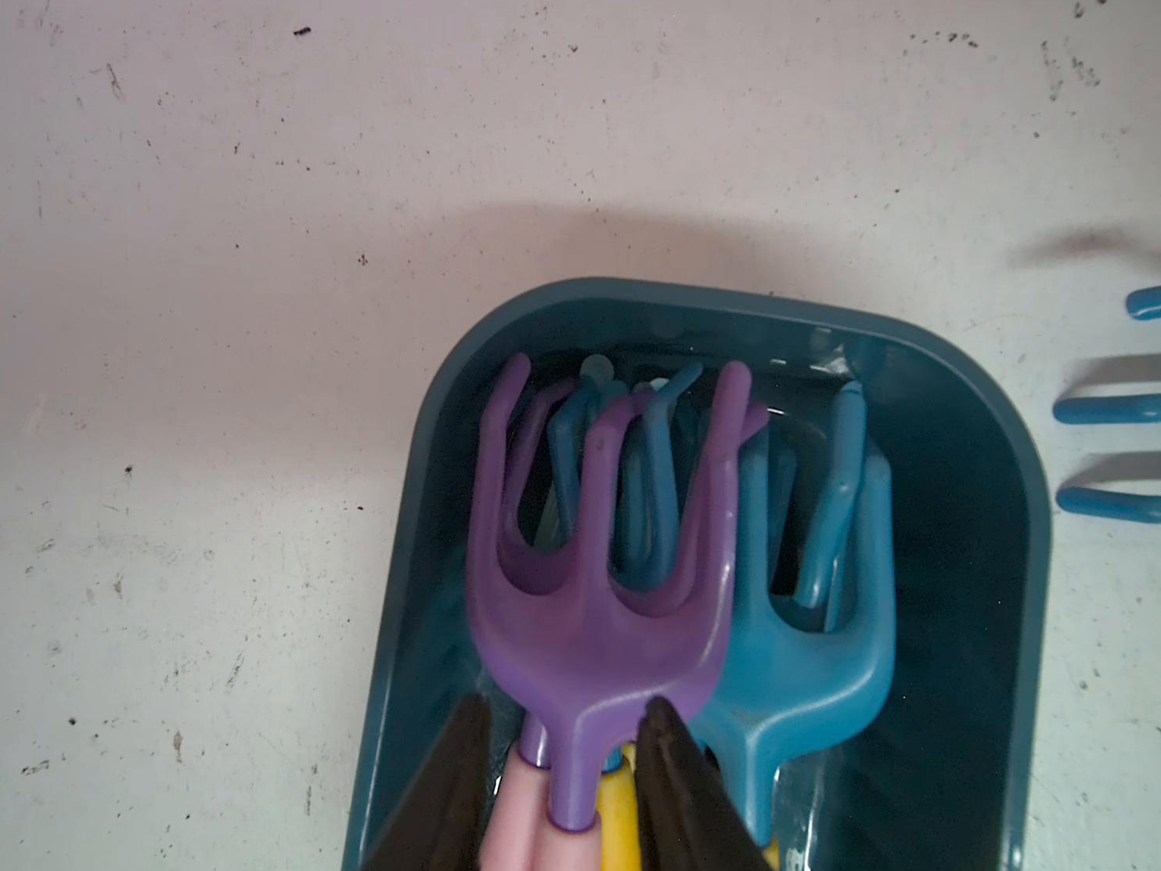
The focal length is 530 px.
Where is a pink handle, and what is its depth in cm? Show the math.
Pixel: (569, 853)
Edges: (534, 862), (600, 863)
Span in pixels = sqrt((600 - 534)^2 + (863 - 862)^2) = 66 px
Real span: about 1.8 cm
Distance = focal length * real span / span in pixels = 530 * 1.8 / 66 = 14.5 cm
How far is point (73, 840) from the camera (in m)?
0.21
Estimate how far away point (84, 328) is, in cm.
21.8
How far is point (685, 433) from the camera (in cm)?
15.5
